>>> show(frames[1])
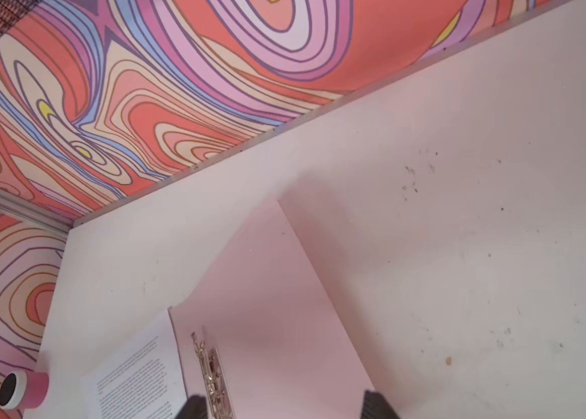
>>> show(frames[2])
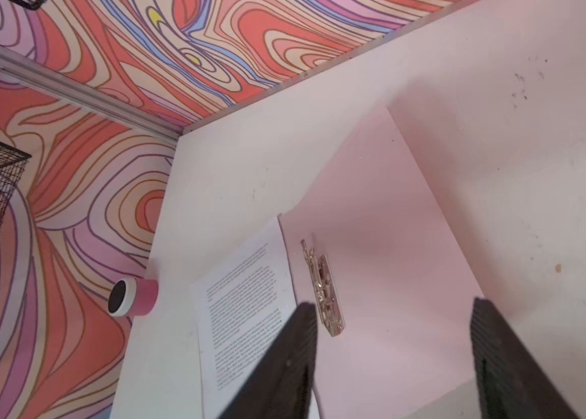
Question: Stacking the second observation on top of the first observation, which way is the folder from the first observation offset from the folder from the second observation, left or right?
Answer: left

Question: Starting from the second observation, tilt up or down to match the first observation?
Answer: up

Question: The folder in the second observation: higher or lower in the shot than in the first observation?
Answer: higher

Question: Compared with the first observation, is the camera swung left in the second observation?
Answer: yes

